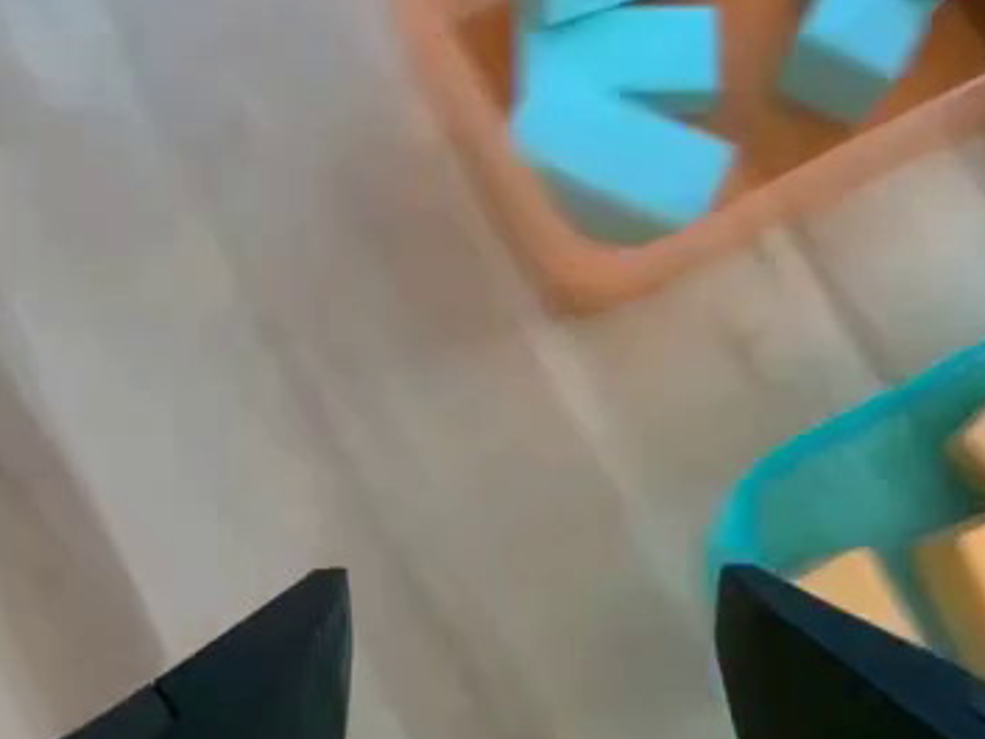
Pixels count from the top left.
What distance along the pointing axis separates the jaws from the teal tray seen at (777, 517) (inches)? 5.8
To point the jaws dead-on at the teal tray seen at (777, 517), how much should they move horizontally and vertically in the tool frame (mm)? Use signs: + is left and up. [-83, -58]
